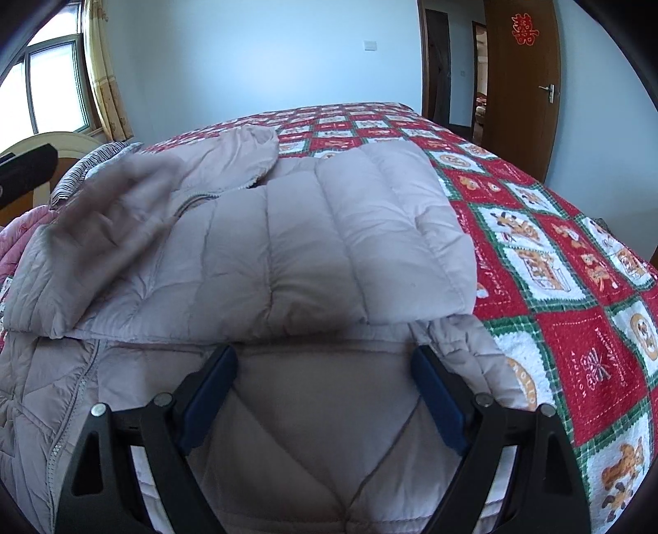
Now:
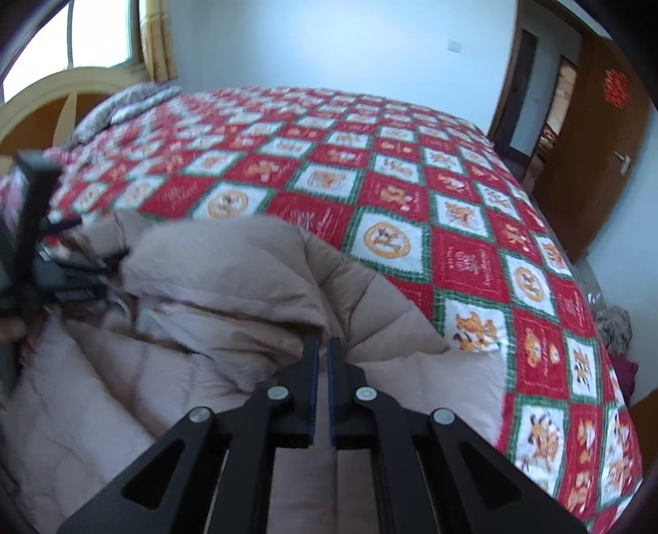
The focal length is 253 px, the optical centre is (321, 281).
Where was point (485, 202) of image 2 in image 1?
[408, 135]
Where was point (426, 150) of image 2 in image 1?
[356, 122]
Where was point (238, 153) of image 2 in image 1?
hidden
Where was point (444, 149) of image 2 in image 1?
[371, 118]
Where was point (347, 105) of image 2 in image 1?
[289, 116]
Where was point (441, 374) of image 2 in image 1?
[370, 148]
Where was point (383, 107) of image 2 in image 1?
[318, 110]
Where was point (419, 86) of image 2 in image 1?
[349, 91]
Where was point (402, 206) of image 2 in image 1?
[342, 146]
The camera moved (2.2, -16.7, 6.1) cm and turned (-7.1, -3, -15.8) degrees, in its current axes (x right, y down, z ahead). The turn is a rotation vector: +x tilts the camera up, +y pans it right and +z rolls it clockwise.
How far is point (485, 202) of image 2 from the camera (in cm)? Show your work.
In image 1: (408, 135)
Lens distortion: too large to triangulate
Depth: about 33.4 cm
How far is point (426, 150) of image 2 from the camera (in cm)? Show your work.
In image 1: (356, 122)
Lens distortion: too large to triangulate
Depth: about 43.9 cm
